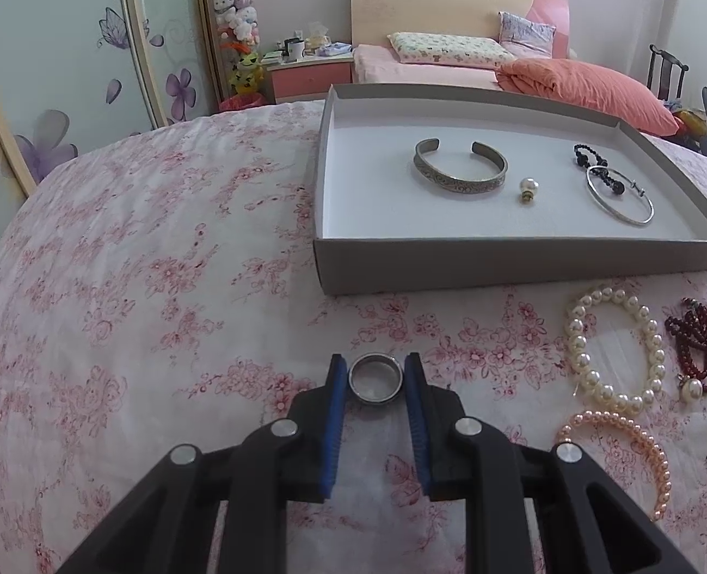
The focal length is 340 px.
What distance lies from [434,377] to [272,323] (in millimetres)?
74

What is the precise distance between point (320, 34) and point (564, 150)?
6.264 ft

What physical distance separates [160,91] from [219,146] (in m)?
1.354

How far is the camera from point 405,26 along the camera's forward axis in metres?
1.544

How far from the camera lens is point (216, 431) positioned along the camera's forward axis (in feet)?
0.382

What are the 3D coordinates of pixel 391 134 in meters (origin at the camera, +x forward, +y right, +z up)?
(0.254, 0.030, 0.125)

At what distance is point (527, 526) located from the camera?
4.3 cm

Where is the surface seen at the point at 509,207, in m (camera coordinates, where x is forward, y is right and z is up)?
(0.192, 0.098, 0.051)

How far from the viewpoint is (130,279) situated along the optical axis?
17.0 centimetres

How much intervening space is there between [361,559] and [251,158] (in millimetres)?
265

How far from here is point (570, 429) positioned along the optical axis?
0.344 feet

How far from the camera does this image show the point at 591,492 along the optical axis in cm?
4.8

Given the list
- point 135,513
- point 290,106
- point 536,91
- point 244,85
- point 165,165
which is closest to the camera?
point 135,513

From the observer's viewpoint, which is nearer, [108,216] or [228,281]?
[228,281]

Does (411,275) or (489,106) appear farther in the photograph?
(489,106)

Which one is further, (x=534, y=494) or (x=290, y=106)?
(x=290, y=106)

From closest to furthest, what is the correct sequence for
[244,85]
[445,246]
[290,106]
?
[445,246]
[290,106]
[244,85]

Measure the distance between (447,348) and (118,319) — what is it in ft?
0.560

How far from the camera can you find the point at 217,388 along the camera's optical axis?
0.128 metres

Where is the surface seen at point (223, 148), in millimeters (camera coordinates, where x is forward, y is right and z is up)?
(262, -116, 121)

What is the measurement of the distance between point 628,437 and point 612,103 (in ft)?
4.220

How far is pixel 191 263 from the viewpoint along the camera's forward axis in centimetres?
17.5

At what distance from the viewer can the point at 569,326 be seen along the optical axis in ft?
0.436
